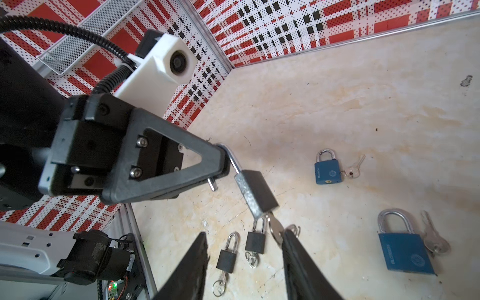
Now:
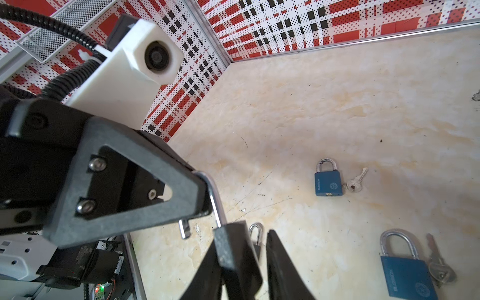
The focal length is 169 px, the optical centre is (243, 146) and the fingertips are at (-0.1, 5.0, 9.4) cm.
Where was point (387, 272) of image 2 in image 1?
[385, 247]
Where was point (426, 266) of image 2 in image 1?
[421, 239]
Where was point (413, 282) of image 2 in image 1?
[409, 254]
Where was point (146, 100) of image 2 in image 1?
[166, 98]
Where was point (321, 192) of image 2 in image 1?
[321, 180]
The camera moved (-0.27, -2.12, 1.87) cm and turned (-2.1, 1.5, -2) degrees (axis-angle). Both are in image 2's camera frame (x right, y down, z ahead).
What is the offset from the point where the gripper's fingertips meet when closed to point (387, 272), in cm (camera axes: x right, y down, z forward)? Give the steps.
Match in image 1: (385, 247)
Lens distortion: small
With the camera's turn undone = (385, 247) rotated by (2.1, -1.5, 2) degrees = (371, 241)
Parallax in y = 241 - 272 = -31 px
Pixels from centre = 241 - 146 = 95 px
Depth = (focal length × move down - pixels from centre × move ahead) / parallax = (169 × (-2.12) - 95 × 1.87) / (-31) = (-358.28 - 177.65) / (-31) = -535.93 / (-31) = 17.3 cm
Right of the camera ≈ 14.9 cm
Down from the camera ≈ 12.1 cm
Offset = (right, down, depth) - fingertips = (14.9, 12.1, 17.3) - (-0.1, 5.0, 9.4) = (15.0, 7.1, 7.9) cm
Between the fingers? no
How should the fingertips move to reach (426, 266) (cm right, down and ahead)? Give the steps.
Match in image 1: (421, 239)
Lens distortion: small
With the camera's turn undone = (421, 239) rotated by (2.1, -1.5, 2) degrees = (406, 235)
Parallax in y = 235 - 266 = -31 px
Pixels from centre = 235 - 146 = 89 px
Depth = (focal length × move down - pixels from centre × move ahead) / parallax = (169 × (-2.12) - 89 × 1.87) / (-31) = (-358.28 - 166.43) / (-31) = -524.71 / (-31) = 16.9 cm
Right of the camera ≈ 18.5 cm
Down from the camera ≈ 11.3 cm
Offset = (right, down, depth) - fingertips = (18.5, 11.3, 16.9) - (-0.1, 5.0, 9.4) = (18.6, 6.3, 7.5) cm
Between the fingers? no
